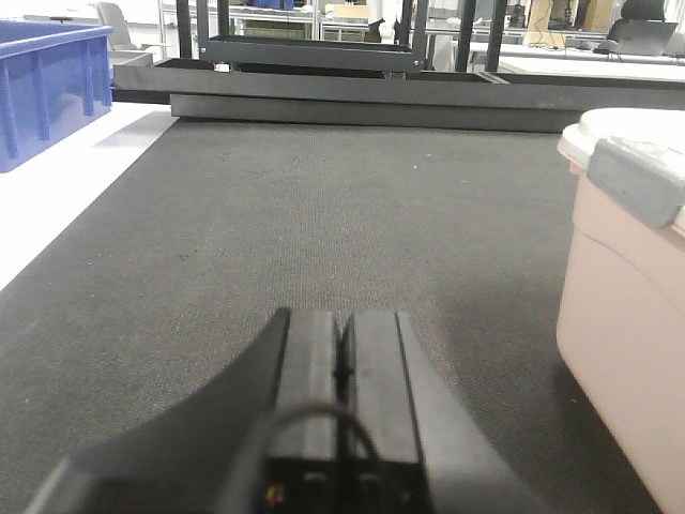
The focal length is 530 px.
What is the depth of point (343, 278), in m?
0.44
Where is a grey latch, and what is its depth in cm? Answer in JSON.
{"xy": [640, 174], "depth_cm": 21.4}
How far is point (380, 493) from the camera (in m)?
0.07
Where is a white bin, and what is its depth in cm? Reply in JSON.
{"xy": [622, 315], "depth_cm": 25.2}
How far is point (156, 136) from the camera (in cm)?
86.7
